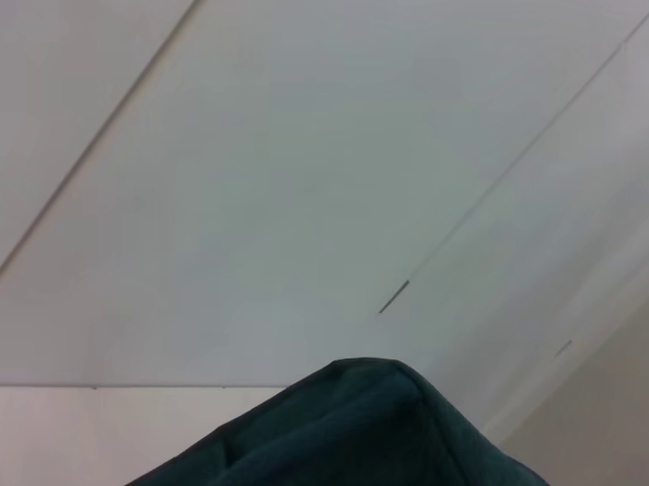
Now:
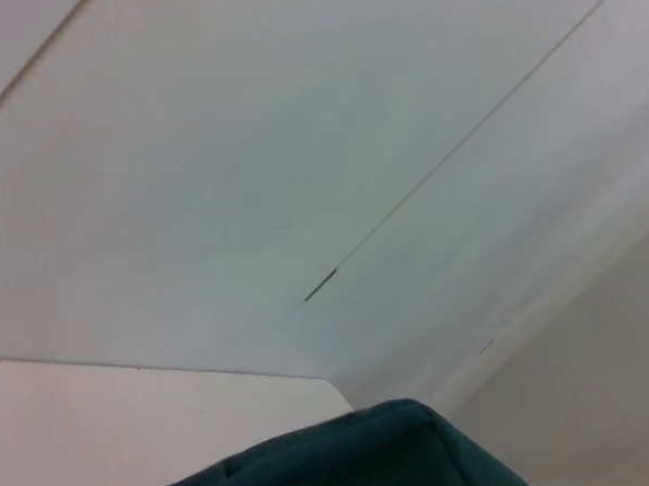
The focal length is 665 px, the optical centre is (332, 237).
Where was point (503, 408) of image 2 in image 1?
[585, 410]
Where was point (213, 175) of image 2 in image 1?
[288, 199]
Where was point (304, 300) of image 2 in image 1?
[378, 313]
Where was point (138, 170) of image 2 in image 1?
[217, 200]
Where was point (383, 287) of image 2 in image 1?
[456, 295]
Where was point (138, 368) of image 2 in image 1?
[222, 387]
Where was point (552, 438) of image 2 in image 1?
[638, 439]
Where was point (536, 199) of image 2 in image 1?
[611, 196]
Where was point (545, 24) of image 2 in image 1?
[613, 21]
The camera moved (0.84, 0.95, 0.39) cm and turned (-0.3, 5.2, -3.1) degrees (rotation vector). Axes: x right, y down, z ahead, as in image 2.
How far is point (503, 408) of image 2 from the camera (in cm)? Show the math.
In image 1: (585, 410)
Lens distortion: small
Corrected for the turn = (585, 410) rotated by (0.3, -5.2, 3.1) degrees = (509, 413)
Disparity in x = 509 - 503 = 6 px, too small to triangulate
Depth ~ 160.8 cm
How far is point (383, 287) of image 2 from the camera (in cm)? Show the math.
In image 1: (456, 295)
Lens distortion: small
Corrected for the turn = (456, 295) rotated by (0.3, -5.2, 3.1) degrees = (391, 296)
Disparity in y = 296 - 287 = 9 px, too small to triangulate
Depth ~ 73.3 cm
